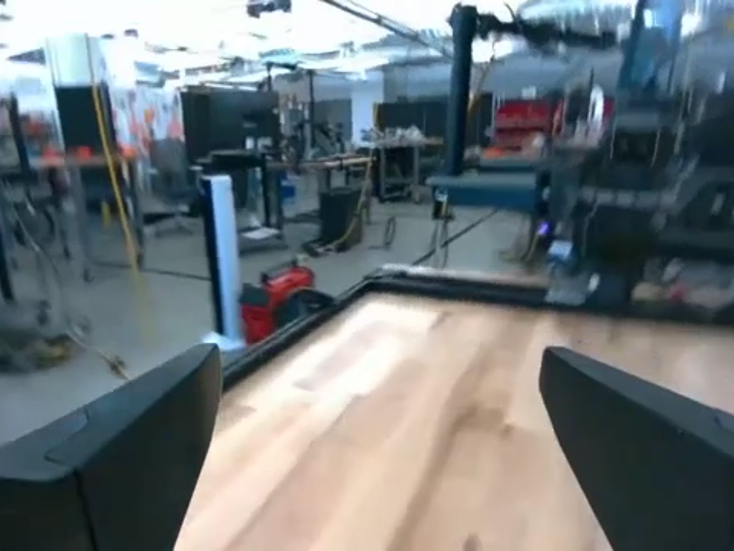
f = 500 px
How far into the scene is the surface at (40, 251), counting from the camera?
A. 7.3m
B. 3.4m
B
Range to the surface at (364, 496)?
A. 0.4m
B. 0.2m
A
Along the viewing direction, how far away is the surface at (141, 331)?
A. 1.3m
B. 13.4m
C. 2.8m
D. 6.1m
C
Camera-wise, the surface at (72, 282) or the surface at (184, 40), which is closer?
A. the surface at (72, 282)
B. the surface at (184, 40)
A
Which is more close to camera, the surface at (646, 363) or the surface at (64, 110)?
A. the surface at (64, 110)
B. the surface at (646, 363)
B
